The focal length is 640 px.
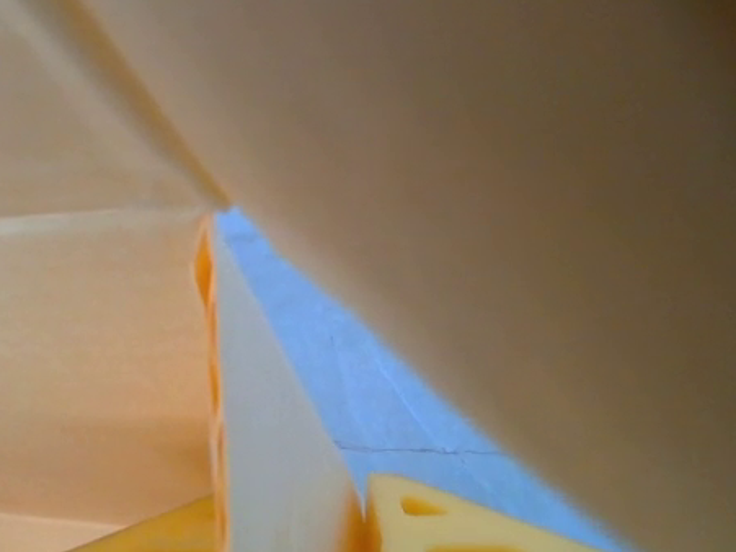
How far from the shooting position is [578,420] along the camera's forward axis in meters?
0.152

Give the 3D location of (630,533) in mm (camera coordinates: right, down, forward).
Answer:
(56, 55, 143)

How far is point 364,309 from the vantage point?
0.171m

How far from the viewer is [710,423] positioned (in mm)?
142

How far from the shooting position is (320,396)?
165mm

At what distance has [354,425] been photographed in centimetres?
16.1

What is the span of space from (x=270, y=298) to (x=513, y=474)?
0.077 metres

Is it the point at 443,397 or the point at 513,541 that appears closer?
the point at 513,541

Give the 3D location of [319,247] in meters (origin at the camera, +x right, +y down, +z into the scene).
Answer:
(-0.014, -0.008, 0.179)

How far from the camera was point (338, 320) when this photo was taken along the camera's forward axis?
172 millimetres

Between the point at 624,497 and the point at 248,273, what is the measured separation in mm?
108

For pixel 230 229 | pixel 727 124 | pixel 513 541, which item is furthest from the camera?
pixel 230 229

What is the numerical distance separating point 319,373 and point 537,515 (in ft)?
0.201

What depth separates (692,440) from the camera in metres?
0.143

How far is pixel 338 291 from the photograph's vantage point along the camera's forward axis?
174 mm

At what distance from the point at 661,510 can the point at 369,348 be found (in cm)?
7.4

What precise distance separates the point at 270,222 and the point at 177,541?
0.401 ft

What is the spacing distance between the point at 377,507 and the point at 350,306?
96 millimetres

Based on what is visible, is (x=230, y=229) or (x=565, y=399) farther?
(x=230, y=229)

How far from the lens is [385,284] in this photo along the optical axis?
0.565 feet

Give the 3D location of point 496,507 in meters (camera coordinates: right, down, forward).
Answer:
(0.029, 0.053, 0.150)

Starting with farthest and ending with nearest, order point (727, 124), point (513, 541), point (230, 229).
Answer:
point (230, 229), point (727, 124), point (513, 541)

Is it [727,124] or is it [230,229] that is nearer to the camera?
[727,124]
